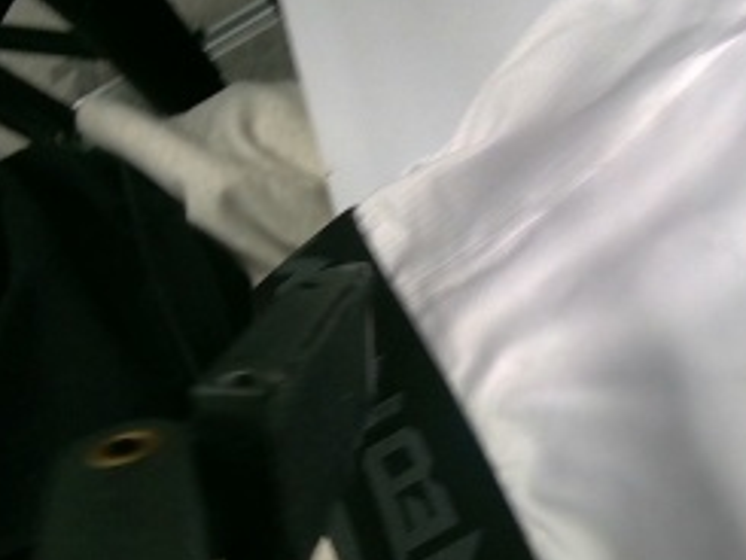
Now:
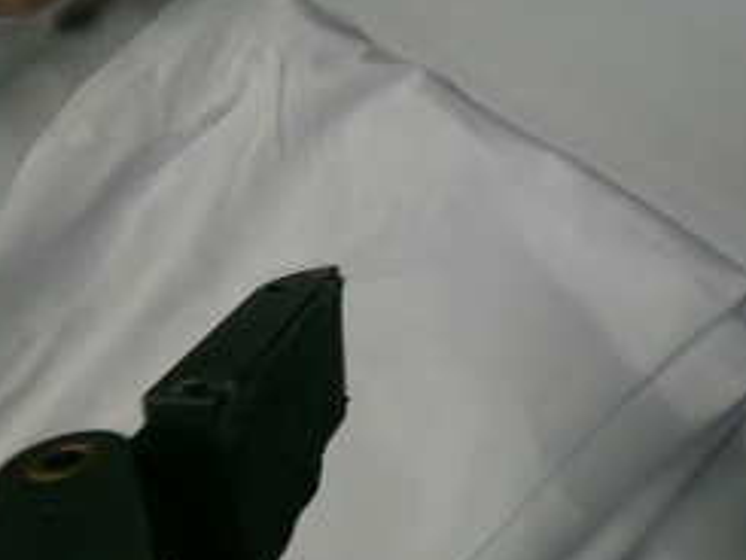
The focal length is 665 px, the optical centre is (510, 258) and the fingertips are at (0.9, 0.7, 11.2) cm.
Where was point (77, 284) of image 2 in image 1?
[578, 165]
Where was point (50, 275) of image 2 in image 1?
[556, 147]
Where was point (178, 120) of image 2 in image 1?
[723, 8]
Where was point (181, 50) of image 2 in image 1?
out of view
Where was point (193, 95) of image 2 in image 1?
out of view
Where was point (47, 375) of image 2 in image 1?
[529, 254]
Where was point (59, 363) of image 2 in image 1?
[543, 245]
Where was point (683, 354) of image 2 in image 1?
out of view
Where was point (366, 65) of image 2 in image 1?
out of view
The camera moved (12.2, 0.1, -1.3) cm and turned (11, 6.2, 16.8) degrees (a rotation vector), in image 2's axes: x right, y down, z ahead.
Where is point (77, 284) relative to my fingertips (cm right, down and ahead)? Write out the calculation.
Match in image 1: (578, 165)
Lens distortion: small
Without the rotation = (578, 165) rotated by (-11, -6.2, -16.8) degrees = (495, 287)
Disparity in x = 495 - 77 = 418 px
Pixels from centre = 495 - 510 = -15 px
Depth = (focal length * move right - pixels from centre * move ahead) / disparity = (665 * 12.2 - (-15) * (-1.3)) / 418 = (8113 - 19.5) / 418 = 8093.5 / 418 = 19.4 cm
Right of the camera ≈ -12.8 cm
Down from the camera ≈ 0.8 cm
From the fingertips = (right, down, depth) - fingertips = (-12.8, 0.8, 19.4) - (0.9, 0.7, 11.2) = (-13.7, 0.1, 8.2) cm
Would the fingertips close on that exact spot? no
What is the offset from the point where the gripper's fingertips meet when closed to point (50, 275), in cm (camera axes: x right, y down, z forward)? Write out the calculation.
Match in image 1: (556, 147)
Lens distortion: small
Without the rotation = (556, 147) rotated by (-11, -6.2, -16.8) degrees = (470, 276)
Disparity in x = 470 - 50 = 420 px
Pixels from centre = 470 - 510 = -40 px
Depth = (focal length * move right - pixels from centre * move ahead) / disparity = (665 * 12.2 - (-40) * (-1.3)) / 420 = (8113 - 52) / 420 = 8061 / 420 = 19.2 cm
Right of the camera ≈ -13.5 cm
Down from the camera ≈ 0.5 cm
From the fingertips = (right, down, depth) - fingertips = (-13.5, 0.5, 19.2) - (0.9, 0.7, 11.2) = (-14.4, -0.2, 8.0) cm
Would the fingertips close on that exact spot? no
